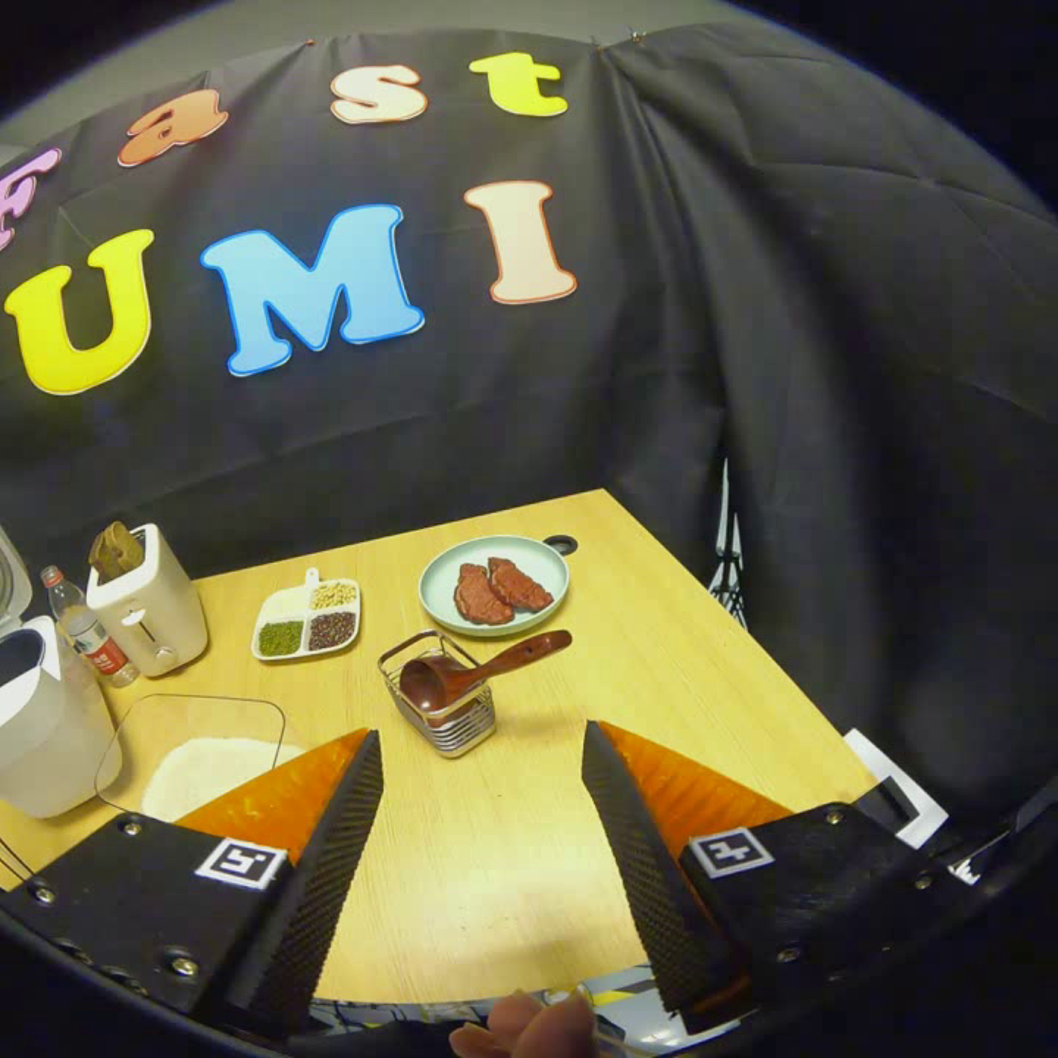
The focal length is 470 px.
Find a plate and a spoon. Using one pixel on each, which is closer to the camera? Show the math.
Plate: pixel (538, 560), depth ≈ 65.5 cm
Spoon: pixel (434, 681), depth ≈ 41.5 cm
Comparison: 41.5 < 65.5
Closer: spoon
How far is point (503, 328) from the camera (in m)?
0.733
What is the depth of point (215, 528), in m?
0.791
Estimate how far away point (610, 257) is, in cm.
68.9
